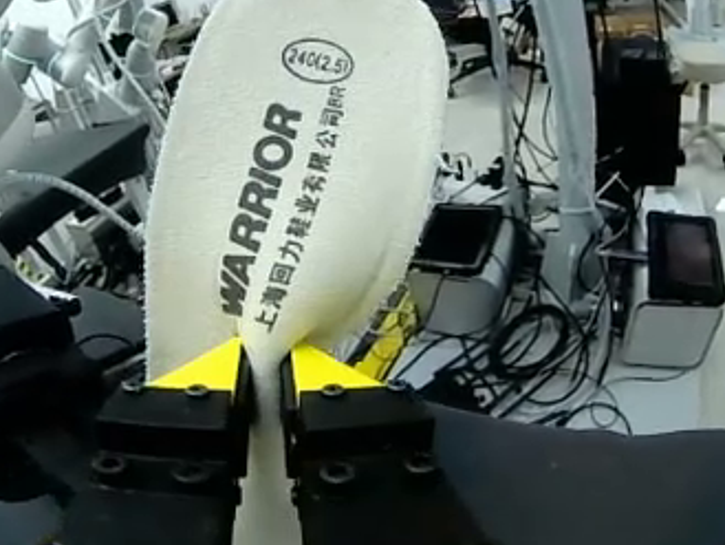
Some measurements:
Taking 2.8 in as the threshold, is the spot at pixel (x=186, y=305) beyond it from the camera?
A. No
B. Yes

B

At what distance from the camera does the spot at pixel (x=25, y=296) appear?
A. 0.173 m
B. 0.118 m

A

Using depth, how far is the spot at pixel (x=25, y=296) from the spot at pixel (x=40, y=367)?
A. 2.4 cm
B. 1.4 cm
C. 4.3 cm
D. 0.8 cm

C

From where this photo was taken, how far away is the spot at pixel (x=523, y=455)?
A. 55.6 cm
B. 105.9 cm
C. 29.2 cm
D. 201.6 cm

C

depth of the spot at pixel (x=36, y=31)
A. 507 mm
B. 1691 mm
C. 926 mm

C

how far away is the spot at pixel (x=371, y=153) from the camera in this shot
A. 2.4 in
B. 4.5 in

B

